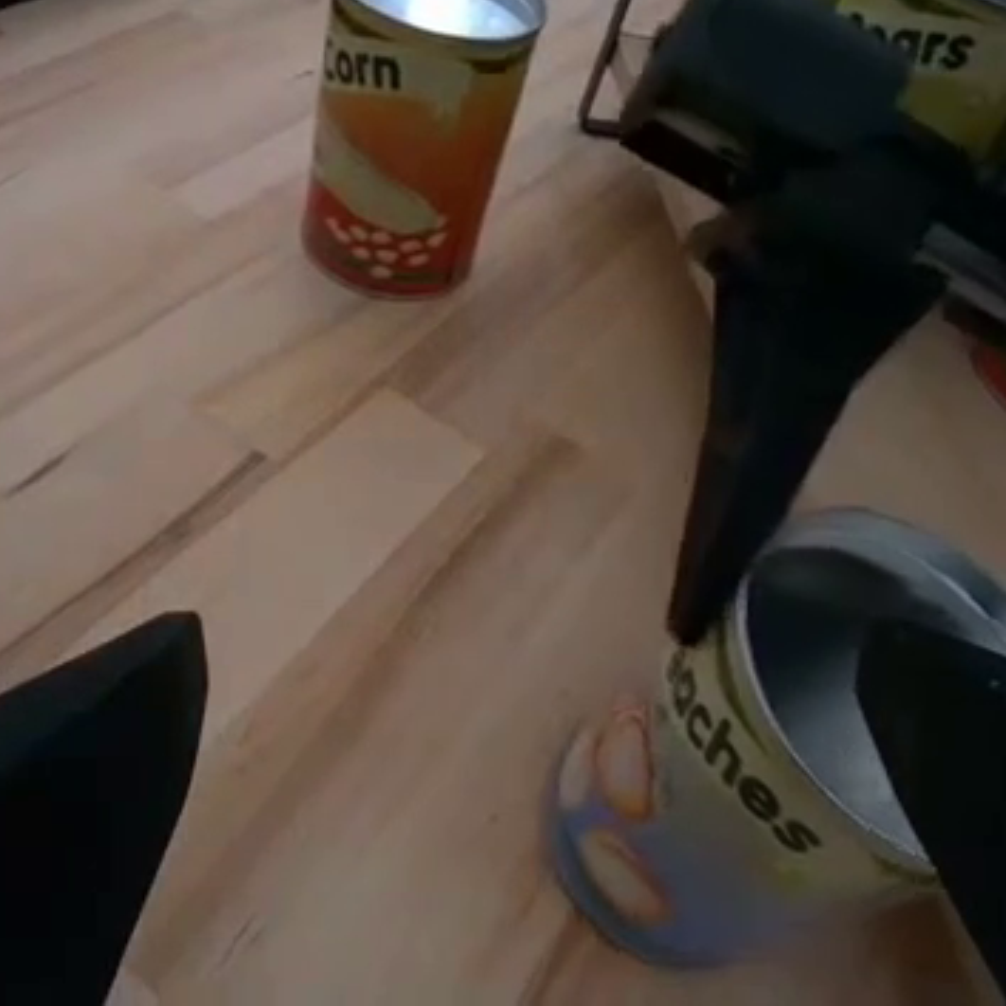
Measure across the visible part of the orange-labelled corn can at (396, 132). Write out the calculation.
Real size ~ 6.3 cm
Edges: (315, 123), (505, 145)
Apparent size = sqrt((505 - 315)**2 + (145 - 123)**2) = 191 px
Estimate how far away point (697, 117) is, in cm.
13.7
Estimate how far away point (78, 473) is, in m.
0.264
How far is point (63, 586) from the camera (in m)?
0.242
